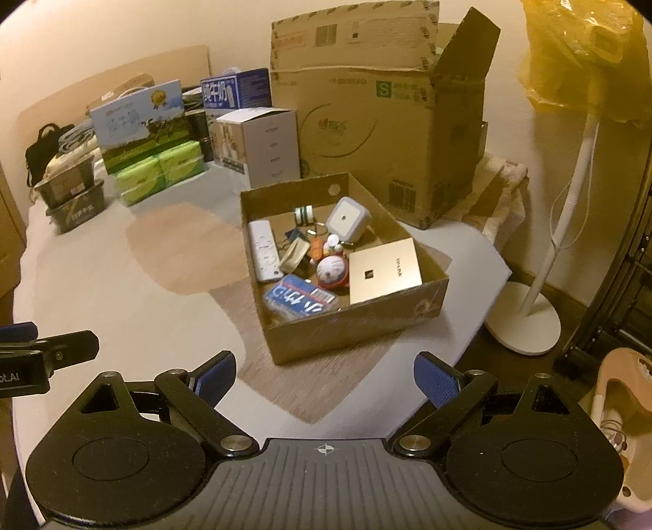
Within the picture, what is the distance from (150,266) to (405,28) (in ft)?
1.889

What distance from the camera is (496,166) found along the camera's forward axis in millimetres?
765

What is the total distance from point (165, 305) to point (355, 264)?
28.2 cm

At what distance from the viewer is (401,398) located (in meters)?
0.304

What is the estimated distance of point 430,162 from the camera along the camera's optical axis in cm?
43.8

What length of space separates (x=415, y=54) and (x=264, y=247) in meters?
0.381

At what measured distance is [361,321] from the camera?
1.054ft

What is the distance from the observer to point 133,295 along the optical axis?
1.396ft

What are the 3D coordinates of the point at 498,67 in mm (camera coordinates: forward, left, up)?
(676, -555, 689)

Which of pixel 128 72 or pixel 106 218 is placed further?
pixel 128 72

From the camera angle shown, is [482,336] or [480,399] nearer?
[480,399]

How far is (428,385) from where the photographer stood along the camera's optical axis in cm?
11.1

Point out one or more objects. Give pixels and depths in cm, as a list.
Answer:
- blue packet (300, 301): 35.6 cm
- white product box (265, 147): 56.9 cm
- white remote (264, 250): 46.3 cm
- white fan stand (526, 322): 87.6 cm
- shallow cardboard box (359, 322): 32.2 cm
- white square night light (349, 218): 47.0 cm

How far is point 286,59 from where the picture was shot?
1.669ft

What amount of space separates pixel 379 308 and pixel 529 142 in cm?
88.9

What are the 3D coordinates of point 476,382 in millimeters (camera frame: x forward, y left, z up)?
(81, -46, -31)

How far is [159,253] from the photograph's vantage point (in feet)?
1.660

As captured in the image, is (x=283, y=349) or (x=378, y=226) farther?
(x=378, y=226)
